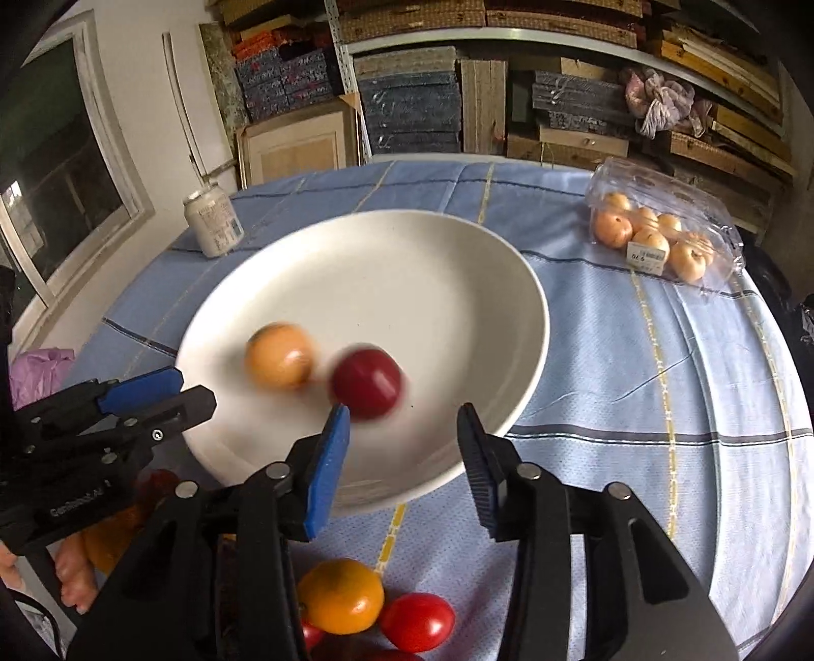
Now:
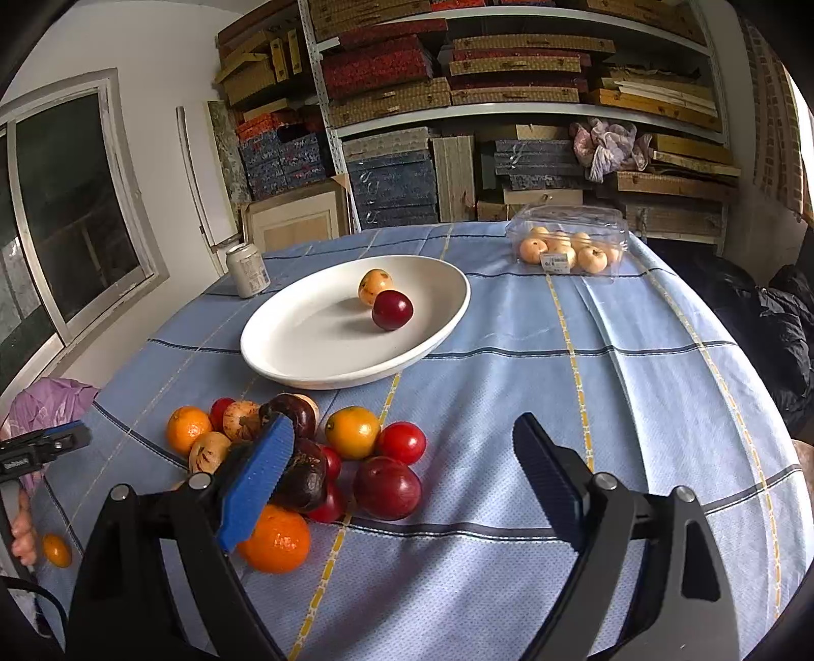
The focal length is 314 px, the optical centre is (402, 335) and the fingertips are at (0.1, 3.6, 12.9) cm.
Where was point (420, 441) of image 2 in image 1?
[446, 623]
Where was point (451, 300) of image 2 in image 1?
[514, 326]
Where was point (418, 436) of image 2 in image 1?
[443, 616]
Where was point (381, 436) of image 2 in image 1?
[385, 615]
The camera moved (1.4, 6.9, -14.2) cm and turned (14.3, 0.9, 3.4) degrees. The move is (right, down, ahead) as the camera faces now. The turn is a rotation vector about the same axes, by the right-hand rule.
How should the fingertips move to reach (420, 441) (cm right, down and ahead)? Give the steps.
Same point in image 1: (446, 623)
Lens distortion: too large to triangulate
Depth by eye ≈ 19.5 cm
Right of the camera ≈ 1.2 cm
Down from the camera ≈ 6.9 cm
Offset = (right, down, depth) − fingertips = (1.2, 6.9, 19.5) − (0.1, 3.6, 12.9) = (1.1, 3.3, 6.6) cm
Would closing now pinch that exact spot? no
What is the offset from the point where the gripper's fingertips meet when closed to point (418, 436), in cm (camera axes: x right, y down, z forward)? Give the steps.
Same point in image 1: (443, 616)
Lens distortion: too large to triangulate
Depth by eye ≈ 19.6 cm
Right of the camera ≈ 1.1 cm
Down from the camera ≈ 6.6 cm
Offset = (right, down, depth) − fingertips = (1.1, 6.6, 19.6) − (0.1, 3.6, 12.9) = (1.0, 3.0, 6.7) cm
Would closing now pinch that exact spot? no
